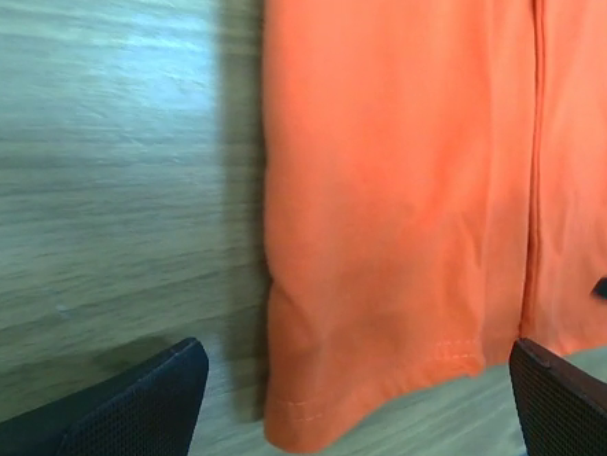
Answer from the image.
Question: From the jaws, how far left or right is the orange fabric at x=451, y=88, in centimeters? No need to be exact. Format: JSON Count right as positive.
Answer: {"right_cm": 3}

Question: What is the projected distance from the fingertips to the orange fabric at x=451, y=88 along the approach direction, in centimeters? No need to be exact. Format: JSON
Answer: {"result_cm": 10}

